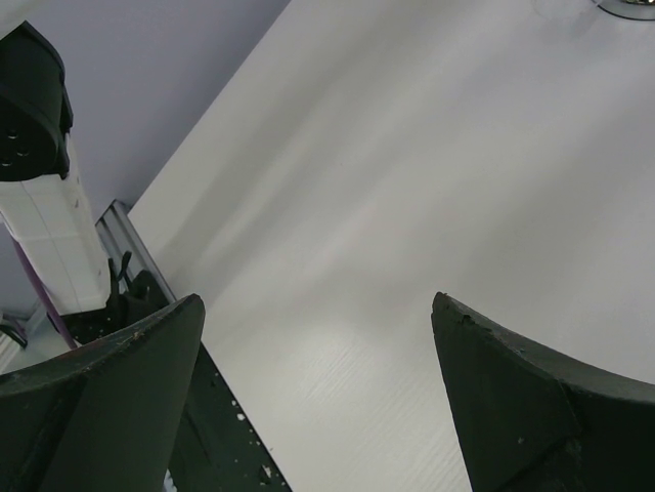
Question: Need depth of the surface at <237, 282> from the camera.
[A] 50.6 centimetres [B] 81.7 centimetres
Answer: [A]

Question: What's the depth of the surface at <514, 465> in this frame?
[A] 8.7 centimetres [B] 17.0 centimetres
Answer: [A]

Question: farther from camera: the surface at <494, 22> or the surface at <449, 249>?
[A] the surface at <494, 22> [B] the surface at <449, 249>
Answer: [A]

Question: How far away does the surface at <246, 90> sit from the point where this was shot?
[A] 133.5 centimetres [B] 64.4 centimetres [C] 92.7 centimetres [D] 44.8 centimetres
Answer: [B]

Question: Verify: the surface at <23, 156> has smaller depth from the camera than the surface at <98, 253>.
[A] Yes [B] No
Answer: [A]

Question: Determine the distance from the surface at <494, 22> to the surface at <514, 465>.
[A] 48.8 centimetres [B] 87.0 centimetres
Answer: [A]

